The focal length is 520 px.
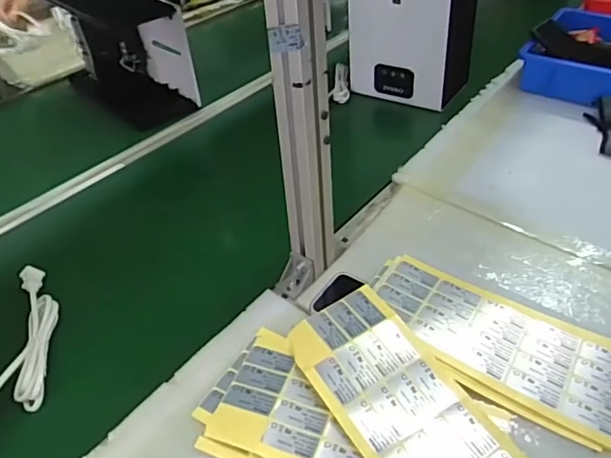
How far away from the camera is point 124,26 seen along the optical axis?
1.071m

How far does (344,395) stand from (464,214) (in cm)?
33.6

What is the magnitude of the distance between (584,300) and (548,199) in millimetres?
413

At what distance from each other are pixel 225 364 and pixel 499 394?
0.289 m

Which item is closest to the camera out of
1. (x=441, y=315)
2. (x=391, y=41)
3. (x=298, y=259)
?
(x=441, y=315)

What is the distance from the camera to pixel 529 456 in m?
0.488

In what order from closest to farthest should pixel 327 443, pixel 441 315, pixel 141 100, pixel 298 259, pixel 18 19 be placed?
1. pixel 327 443
2. pixel 441 315
3. pixel 298 259
4. pixel 141 100
5. pixel 18 19

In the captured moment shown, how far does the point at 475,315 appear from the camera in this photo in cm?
60.1

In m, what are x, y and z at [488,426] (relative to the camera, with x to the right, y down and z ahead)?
(0.176, 0.189, 0.503)

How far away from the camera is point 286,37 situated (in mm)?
475

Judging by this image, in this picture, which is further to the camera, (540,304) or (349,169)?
(349,169)

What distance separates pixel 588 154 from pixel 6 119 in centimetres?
117.8

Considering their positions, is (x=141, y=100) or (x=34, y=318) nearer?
(x=34, y=318)

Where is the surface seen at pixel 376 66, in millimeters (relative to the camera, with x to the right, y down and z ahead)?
(140, -320, 1008)

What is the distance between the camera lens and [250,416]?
1.736 ft

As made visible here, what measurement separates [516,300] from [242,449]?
360 millimetres

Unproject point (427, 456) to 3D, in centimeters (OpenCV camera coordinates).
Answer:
(11.3, 21.0, 48.6)

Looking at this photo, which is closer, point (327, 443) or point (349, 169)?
point (327, 443)

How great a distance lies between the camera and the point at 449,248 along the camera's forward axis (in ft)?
2.314

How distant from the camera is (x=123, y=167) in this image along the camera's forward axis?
89.5 cm

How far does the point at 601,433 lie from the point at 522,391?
76 millimetres

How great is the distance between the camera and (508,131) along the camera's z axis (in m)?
1.060

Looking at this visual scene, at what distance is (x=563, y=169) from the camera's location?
0.945 metres
